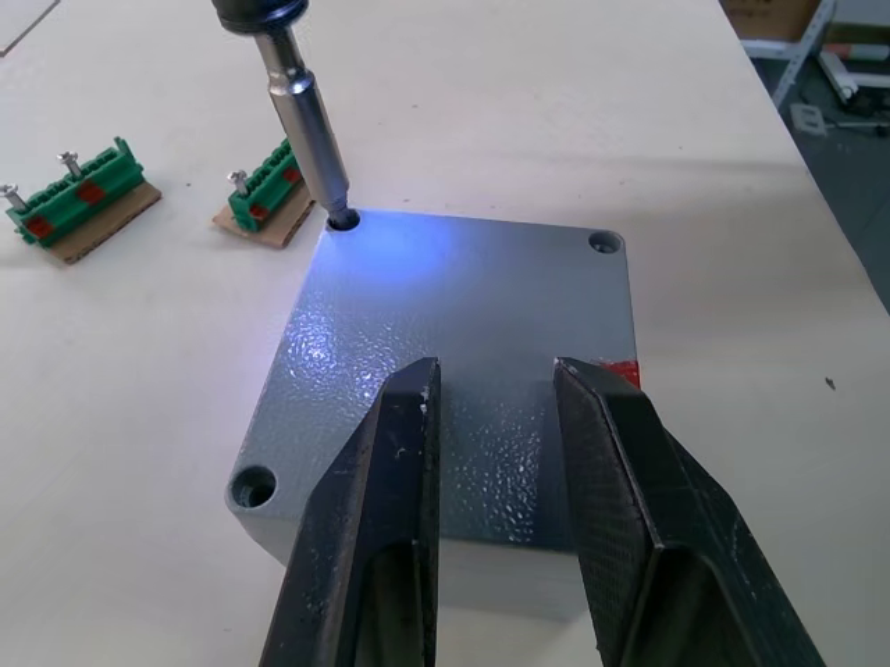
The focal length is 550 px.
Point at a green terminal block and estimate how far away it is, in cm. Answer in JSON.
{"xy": [73, 200], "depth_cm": 19.2}
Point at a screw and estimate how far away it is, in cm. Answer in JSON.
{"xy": [70, 159], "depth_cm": 18.8}
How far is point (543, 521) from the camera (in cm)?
8.8
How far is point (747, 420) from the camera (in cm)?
16.7
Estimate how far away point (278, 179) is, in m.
0.20
